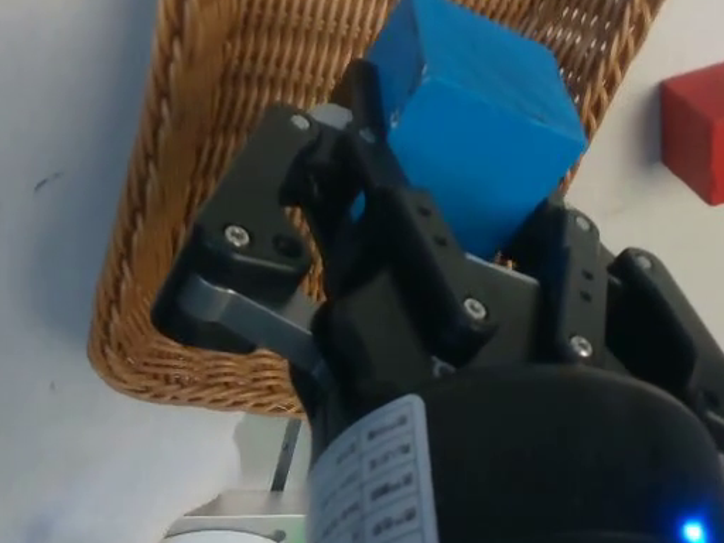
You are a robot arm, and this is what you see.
distance camera point 14,334
Measure in cm. -> 44.4 centimetres
How far does point 200,23 lie from the point of view of this shot, in cm? -> 31.8 centimetres
Does point 485,187 or point 355,55 sit farther from the camera? -> Point 355,55
Point 646,44 from point 14,334, distance, in cm? -> 35.1 centimetres
Has point 176,382 got more than 63 centimetres of space between it and the camera? -> No
